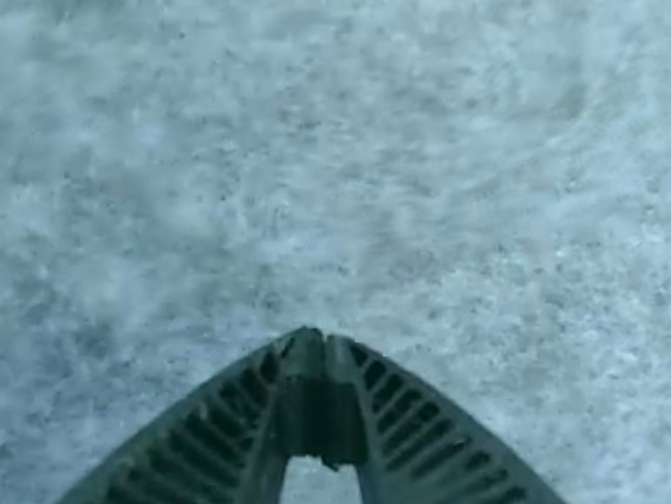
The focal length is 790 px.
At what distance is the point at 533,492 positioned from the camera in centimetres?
9.1

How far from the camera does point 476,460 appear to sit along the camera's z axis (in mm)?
97

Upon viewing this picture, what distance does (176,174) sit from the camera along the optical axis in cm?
15.4

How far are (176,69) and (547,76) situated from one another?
0.077 meters

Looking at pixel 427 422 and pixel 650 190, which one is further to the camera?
pixel 650 190

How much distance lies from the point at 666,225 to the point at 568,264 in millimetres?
23

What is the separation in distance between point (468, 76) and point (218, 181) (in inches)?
2.22

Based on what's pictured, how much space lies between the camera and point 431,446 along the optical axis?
0.100m

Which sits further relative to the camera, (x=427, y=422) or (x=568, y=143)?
(x=568, y=143)

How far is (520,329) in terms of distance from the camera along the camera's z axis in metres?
0.155

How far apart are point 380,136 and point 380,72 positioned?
0.014 meters

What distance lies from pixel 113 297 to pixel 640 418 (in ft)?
0.337

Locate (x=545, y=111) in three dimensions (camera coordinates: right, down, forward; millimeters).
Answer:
(44, -30, 164)

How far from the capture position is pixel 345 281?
0.504 feet

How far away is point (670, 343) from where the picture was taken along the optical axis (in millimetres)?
157

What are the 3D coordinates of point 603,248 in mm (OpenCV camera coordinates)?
(55, -1, 159)

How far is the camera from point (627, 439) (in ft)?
0.500

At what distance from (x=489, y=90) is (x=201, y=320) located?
75mm

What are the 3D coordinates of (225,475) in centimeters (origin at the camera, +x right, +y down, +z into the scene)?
(-1.2, 2.5, 9.3)

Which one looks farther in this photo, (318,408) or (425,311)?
(425,311)

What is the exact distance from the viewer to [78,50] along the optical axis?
0.158 metres
